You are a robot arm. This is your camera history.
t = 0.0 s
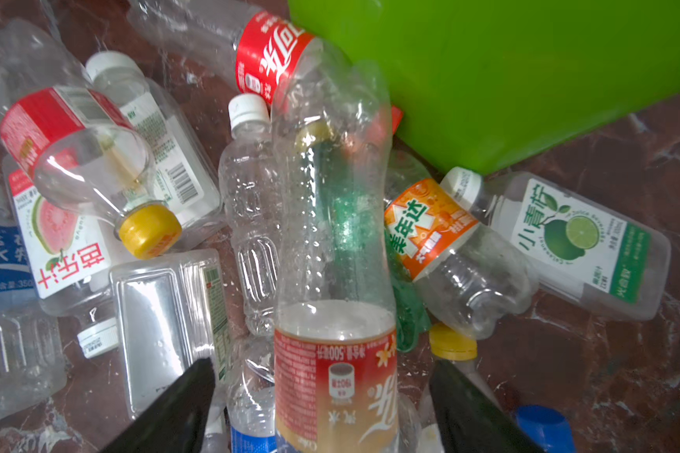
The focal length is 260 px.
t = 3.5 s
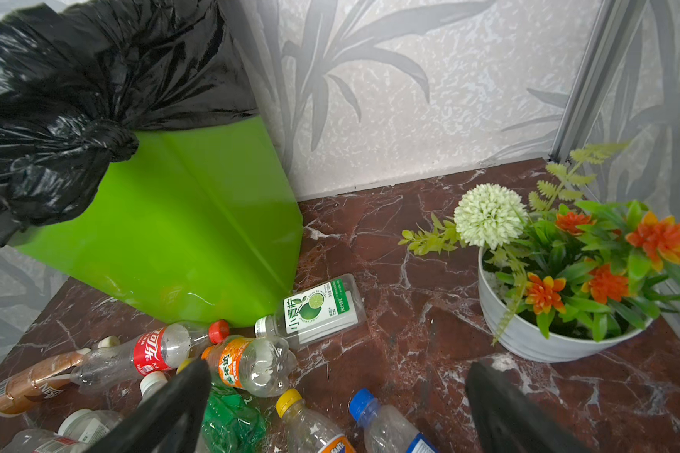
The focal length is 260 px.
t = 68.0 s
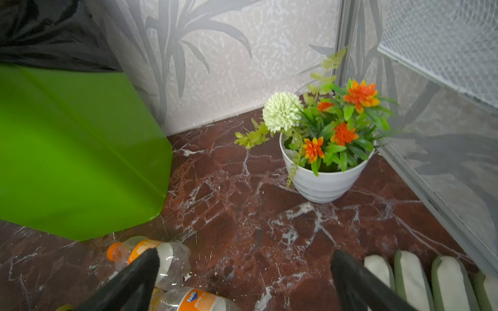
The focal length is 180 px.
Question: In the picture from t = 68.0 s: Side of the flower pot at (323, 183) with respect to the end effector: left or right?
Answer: Right for the flower pot at (323, 183).

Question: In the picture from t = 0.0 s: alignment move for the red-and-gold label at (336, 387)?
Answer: Approximately 0.8 centimeters to the right and 1.7 centimeters down.

